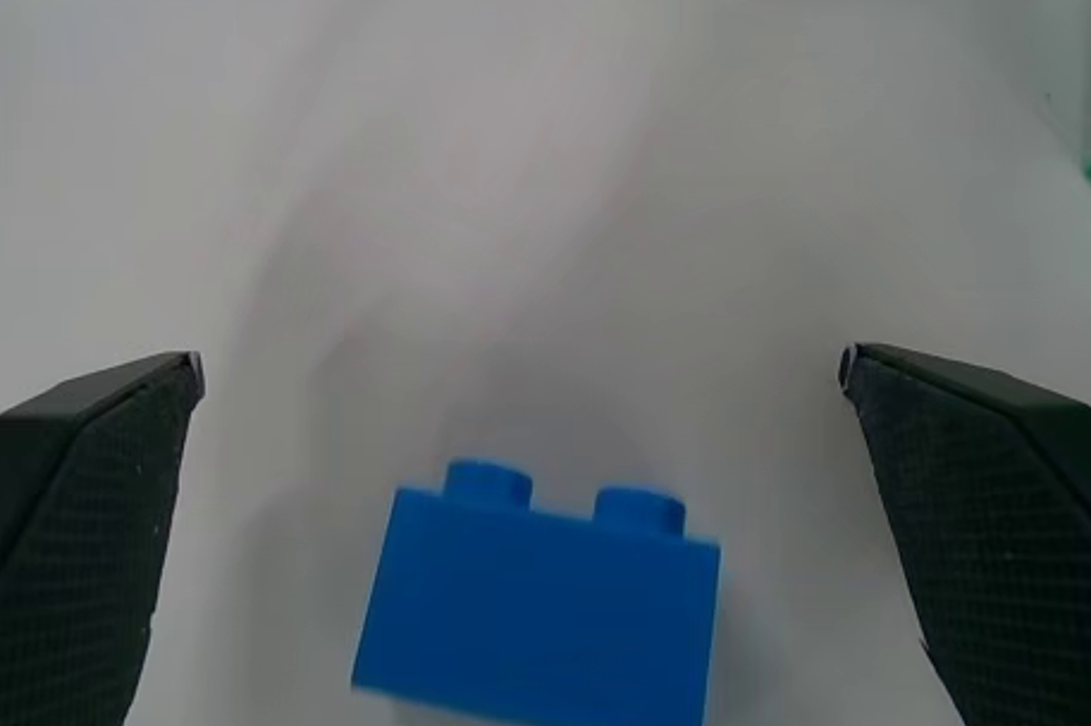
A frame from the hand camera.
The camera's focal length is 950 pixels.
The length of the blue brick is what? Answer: I'd guess 3.2 cm.
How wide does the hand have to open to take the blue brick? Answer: 1.9 cm or so.
